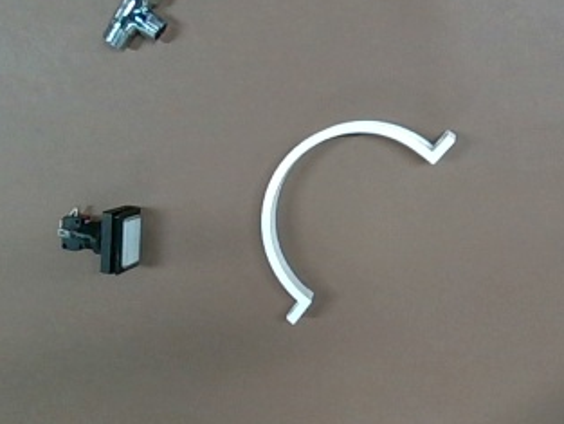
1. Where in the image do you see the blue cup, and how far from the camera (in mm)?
No blue cup in view
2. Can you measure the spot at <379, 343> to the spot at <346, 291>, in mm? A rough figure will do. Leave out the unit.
53
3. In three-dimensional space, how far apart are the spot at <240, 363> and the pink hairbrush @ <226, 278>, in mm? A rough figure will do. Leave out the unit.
No pink hairbrush in this image
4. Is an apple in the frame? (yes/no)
No
